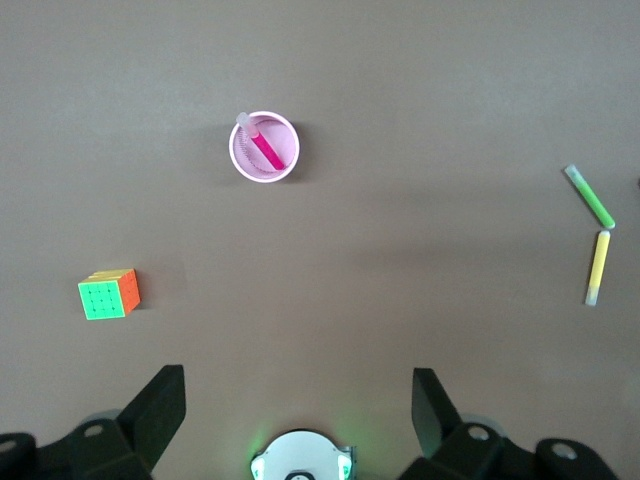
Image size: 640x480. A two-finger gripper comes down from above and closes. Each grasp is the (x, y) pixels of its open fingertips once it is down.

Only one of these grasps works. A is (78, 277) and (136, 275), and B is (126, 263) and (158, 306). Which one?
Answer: A

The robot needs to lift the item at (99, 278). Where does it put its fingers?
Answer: [[104, 266], [118, 318]]

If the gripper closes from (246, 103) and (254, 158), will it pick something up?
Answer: Yes

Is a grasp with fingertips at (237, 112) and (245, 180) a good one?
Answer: Yes

